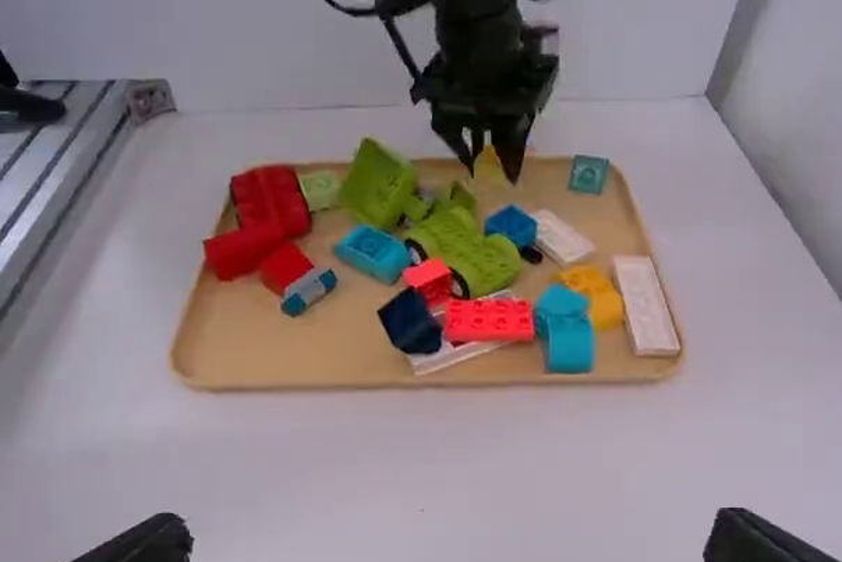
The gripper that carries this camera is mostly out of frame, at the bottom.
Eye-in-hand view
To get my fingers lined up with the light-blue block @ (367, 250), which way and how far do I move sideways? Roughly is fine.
left: 3 inches

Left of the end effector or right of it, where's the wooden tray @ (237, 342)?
left

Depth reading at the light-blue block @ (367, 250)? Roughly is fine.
18 inches

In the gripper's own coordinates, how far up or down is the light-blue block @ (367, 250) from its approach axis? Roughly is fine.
down: 2 inches

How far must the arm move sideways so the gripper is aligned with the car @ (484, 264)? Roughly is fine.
right: 1 inch

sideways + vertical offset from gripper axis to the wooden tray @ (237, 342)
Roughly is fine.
left: 6 inches / down: 4 inches

